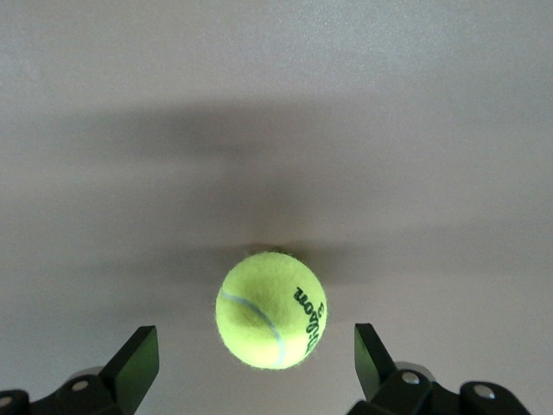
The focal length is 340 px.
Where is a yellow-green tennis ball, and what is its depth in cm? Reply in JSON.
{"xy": [271, 298], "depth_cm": 18.2}
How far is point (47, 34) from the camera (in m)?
0.182
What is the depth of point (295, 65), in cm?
18.3
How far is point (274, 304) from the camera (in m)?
0.181
